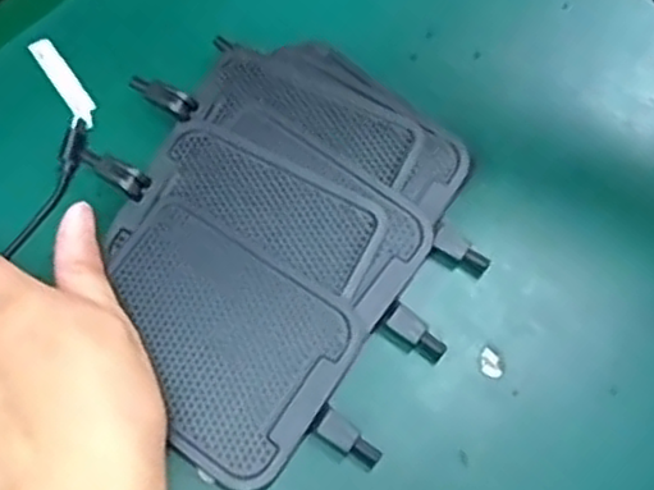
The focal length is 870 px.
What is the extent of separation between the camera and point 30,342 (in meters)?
0.296

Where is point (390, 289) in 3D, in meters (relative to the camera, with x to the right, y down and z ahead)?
(0.024, 0.017, 0.348)

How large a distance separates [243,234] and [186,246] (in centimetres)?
2.4

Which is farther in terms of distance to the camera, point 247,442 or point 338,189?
point 338,189

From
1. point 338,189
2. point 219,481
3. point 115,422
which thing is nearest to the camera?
point 115,422

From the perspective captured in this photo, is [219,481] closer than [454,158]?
Yes

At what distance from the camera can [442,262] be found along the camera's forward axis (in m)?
0.375

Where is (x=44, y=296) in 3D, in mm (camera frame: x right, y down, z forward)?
(-102, 19, 307)

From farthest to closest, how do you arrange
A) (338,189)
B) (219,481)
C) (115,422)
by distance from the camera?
(338,189) > (219,481) > (115,422)

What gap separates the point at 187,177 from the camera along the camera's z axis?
35.8cm

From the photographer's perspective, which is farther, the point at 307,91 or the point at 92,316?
the point at 307,91

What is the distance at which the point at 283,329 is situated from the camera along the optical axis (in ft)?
1.109

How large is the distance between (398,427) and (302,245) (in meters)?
0.077

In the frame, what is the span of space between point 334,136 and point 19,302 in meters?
0.147

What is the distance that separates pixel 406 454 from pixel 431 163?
116 mm

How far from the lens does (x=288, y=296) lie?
13.44 inches

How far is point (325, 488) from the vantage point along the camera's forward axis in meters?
0.330

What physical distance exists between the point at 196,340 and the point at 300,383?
42 millimetres

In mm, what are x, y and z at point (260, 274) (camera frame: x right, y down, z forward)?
(-27, 11, 344)

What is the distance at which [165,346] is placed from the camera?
1.103 feet

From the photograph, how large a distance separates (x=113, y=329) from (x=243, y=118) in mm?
112

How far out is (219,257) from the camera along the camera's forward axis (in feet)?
1.135

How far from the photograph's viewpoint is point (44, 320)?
299mm
